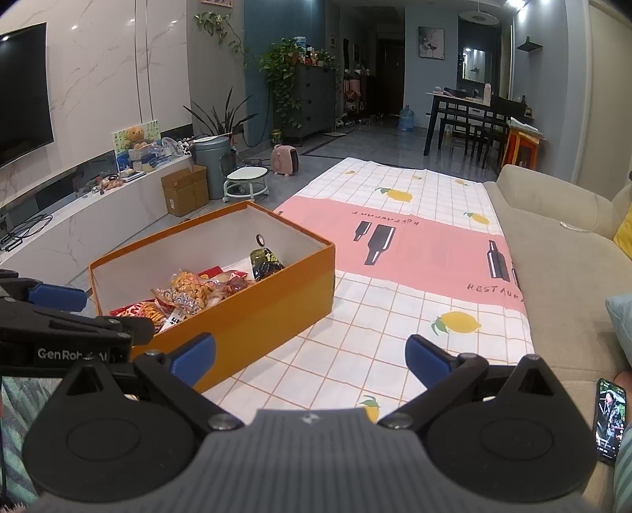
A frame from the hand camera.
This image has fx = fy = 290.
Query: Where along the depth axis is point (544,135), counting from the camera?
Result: 1.90 metres or so.
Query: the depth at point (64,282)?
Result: It's roughly 1.09 metres from the lens.
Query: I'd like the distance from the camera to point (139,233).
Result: Point (139,233) sits about 1.49 metres away.
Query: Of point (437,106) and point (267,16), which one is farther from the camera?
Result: Point (437,106) is farther.
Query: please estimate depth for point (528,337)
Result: Maybe 0.36 metres.
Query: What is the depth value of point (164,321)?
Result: Around 0.36 metres.
